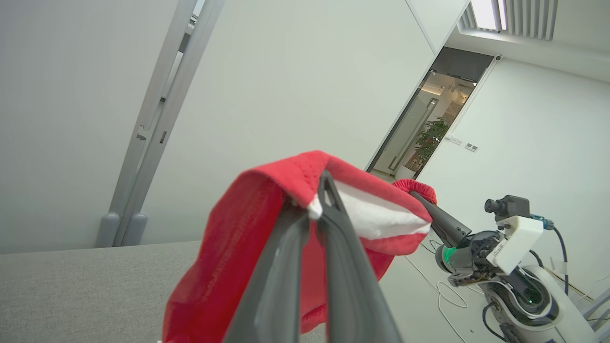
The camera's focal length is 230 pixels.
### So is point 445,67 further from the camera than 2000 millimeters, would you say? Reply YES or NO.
YES

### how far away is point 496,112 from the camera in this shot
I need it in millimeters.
3300 millimeters

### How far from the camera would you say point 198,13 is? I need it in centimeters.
52.6 centimeters

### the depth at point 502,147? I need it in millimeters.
3228 millimeters

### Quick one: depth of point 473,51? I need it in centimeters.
352.9 centimeters

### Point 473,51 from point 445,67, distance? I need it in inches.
17.7 inches

